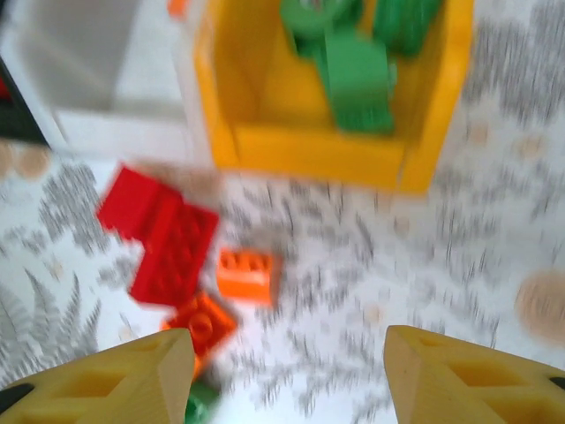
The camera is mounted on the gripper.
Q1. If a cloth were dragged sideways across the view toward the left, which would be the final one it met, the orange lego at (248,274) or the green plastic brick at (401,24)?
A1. The orange lego.

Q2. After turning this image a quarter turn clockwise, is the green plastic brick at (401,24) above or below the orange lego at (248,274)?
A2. Below.

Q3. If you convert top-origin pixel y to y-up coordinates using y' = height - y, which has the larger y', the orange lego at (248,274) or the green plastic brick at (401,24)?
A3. The green plastic brick.

